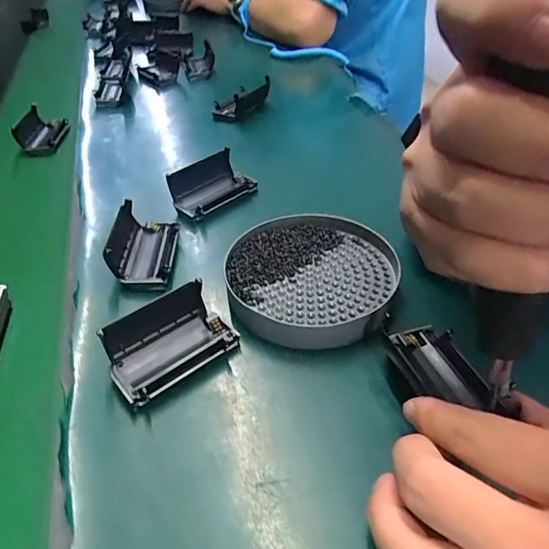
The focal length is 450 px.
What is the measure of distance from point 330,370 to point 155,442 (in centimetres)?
10.7

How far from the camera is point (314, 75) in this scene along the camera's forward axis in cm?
74.6

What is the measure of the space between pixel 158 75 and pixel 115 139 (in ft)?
0.638

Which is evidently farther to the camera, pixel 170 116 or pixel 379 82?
pixel 379 82

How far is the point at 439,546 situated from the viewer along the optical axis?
6.19 inches

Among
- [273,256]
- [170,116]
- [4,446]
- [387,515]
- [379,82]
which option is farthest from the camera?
[379,82]

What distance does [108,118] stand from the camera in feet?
1.841

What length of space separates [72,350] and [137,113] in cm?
39.0

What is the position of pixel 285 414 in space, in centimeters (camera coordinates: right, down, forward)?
(0.5, 7.6, 24.2)

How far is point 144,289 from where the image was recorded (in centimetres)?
31.6

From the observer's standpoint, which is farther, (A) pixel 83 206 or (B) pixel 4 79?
(B) pixel 4 79

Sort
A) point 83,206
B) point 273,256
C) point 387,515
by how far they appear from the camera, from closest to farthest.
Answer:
1. point 387,515
2. point 273,256
3. point 83,206

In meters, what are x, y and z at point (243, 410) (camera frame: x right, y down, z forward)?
(-0.018, 0.075, 0.244)

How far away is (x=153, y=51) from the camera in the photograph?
73.0cm

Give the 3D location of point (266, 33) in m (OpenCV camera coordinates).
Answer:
(-0.015, -0.391, 0.754)

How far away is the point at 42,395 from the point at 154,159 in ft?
0.913

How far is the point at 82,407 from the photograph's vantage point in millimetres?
241

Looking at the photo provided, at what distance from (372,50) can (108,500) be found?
3.133 feet

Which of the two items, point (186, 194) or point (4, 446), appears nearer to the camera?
point (4, 446)

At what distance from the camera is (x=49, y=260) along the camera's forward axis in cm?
64.9

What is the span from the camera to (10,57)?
1.017 meters

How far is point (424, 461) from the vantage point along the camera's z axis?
0.557ft

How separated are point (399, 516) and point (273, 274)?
0.562 ft
